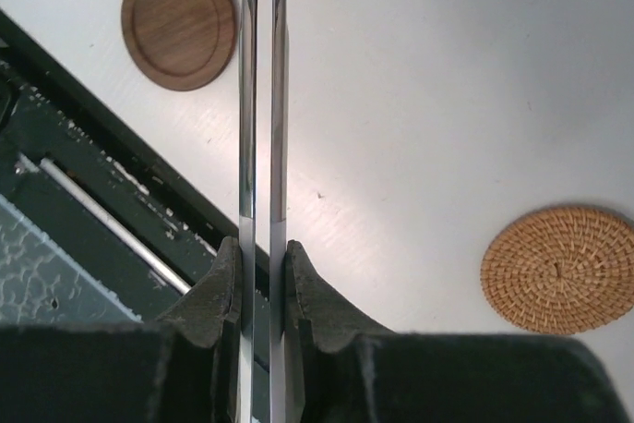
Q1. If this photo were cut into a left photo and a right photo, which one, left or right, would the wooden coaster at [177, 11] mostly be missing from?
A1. right

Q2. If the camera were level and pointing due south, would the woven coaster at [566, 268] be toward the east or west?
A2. west

